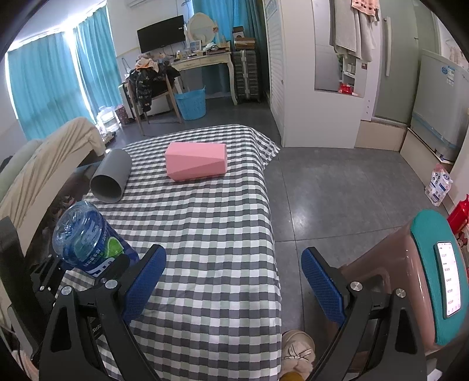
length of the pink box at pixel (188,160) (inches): 4
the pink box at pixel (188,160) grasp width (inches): 2
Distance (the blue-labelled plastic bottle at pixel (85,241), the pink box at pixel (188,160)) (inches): 8
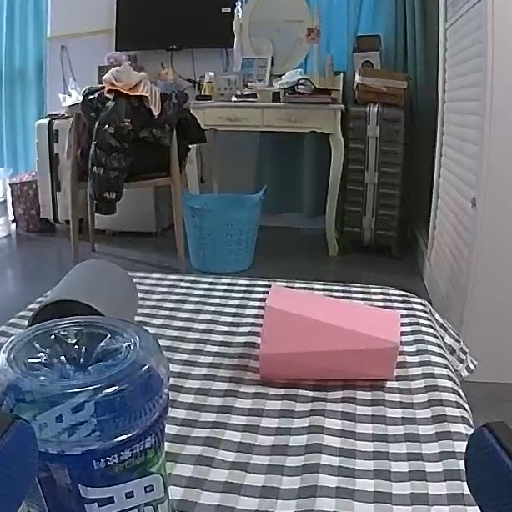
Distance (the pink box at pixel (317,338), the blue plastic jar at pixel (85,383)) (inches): 8
